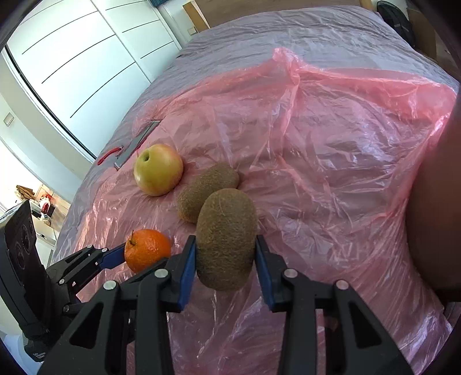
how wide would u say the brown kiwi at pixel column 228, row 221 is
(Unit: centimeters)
3.7
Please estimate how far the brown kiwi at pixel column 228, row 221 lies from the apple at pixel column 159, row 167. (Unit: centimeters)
14.3
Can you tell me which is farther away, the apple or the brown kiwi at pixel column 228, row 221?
apple
